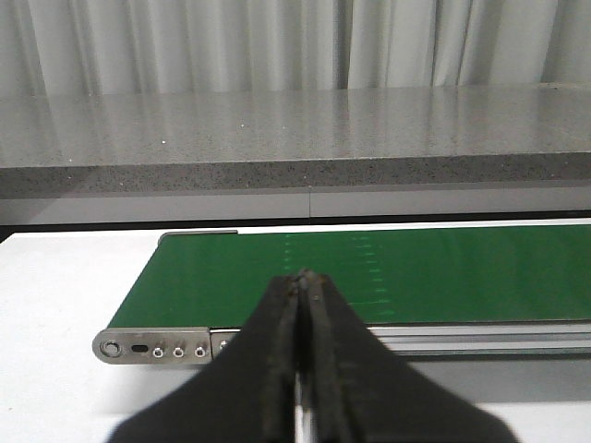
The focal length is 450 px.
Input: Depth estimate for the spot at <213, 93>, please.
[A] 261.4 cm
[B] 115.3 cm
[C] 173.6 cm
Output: [B]
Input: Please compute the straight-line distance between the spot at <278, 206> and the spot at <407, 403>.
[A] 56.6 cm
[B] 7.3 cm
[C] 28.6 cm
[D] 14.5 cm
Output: [A]
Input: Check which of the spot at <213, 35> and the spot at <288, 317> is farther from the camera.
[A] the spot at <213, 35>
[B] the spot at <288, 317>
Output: [A]
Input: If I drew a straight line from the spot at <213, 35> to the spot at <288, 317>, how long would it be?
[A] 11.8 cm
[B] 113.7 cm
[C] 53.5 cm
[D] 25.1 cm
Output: [B]
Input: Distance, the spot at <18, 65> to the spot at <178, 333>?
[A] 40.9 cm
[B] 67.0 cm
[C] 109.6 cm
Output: [C]
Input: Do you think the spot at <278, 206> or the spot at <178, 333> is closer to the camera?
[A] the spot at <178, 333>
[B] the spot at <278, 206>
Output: [A]
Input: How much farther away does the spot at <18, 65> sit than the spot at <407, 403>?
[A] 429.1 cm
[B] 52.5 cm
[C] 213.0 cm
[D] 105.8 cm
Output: [D]
